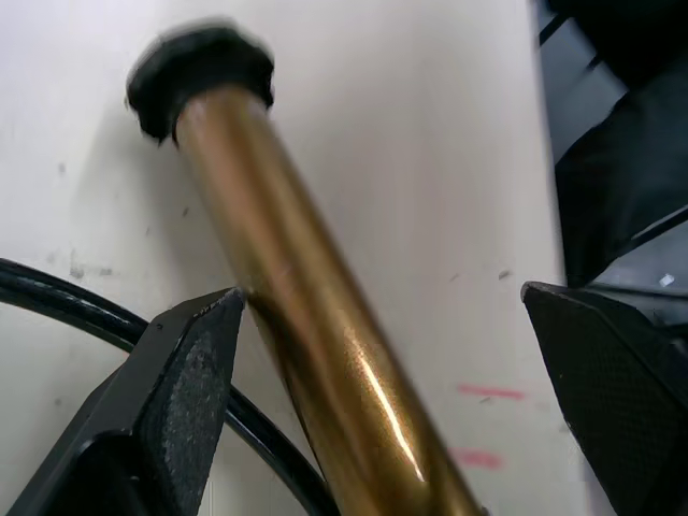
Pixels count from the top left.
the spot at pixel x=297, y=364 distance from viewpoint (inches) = 3.6
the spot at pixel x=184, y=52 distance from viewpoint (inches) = 4.3
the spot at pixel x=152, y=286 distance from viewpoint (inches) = 5.1
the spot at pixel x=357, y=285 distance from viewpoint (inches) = 4.0
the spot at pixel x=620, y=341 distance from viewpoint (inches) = 2.7
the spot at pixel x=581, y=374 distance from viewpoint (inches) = 3.1
